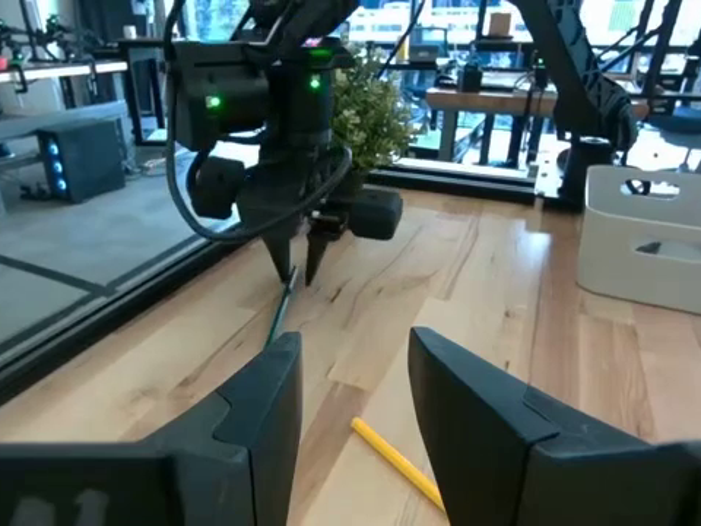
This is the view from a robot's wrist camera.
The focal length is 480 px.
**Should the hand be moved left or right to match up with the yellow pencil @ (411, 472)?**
right

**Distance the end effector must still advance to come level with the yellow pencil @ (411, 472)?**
121 mm

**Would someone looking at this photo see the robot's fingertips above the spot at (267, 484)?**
yes

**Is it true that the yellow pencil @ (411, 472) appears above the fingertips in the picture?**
no

